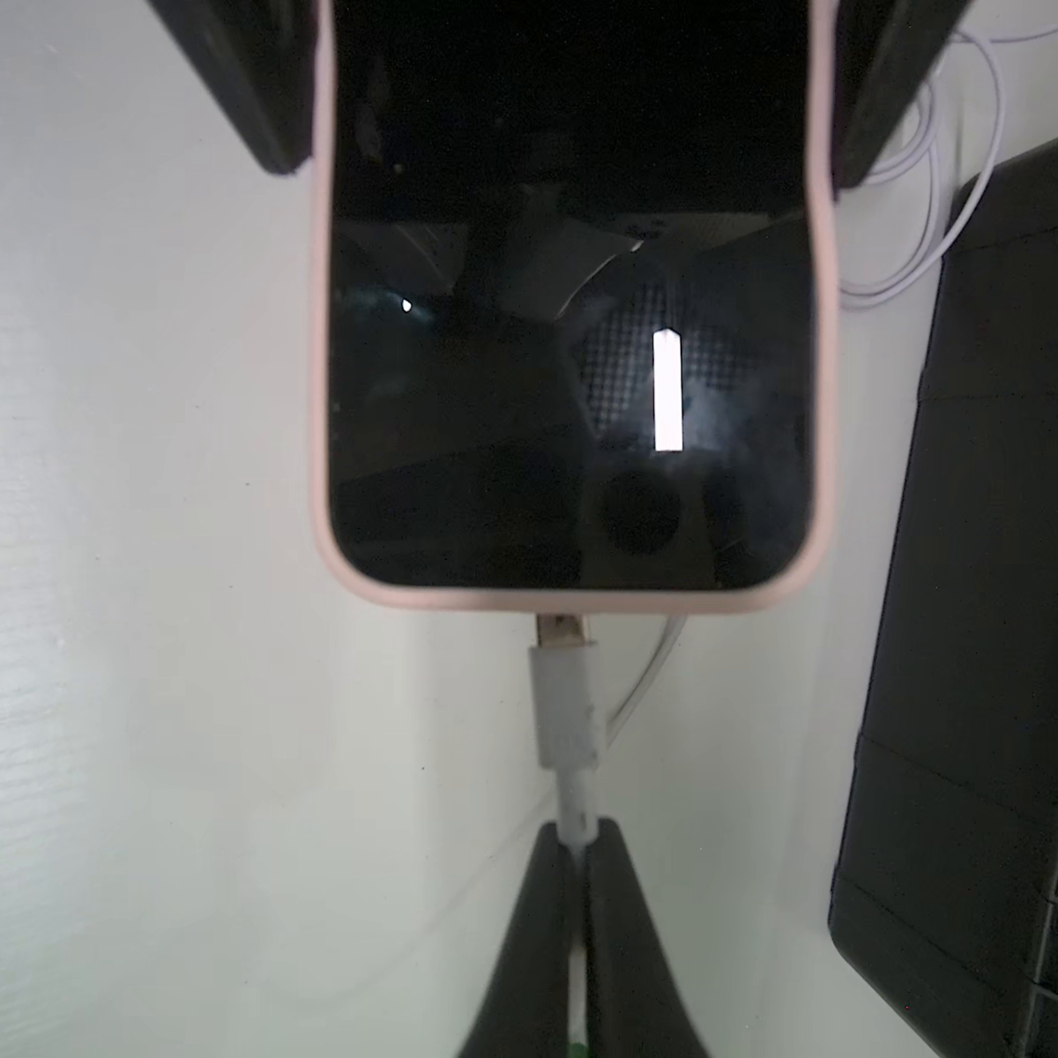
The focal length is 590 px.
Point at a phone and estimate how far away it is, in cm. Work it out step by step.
Position in the image: (577, 460)
Opposite edges: (312, 306), (836, 306)
Span in the image = 836 - 312 = 524 px
Physical span ≈ 6.9 cm
Distance = focal length × physical span / span in the image = 590 × 6.9 / 524 = 7.8 cm
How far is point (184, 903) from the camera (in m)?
0.183
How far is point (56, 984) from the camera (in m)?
0.169
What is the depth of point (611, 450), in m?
0.078
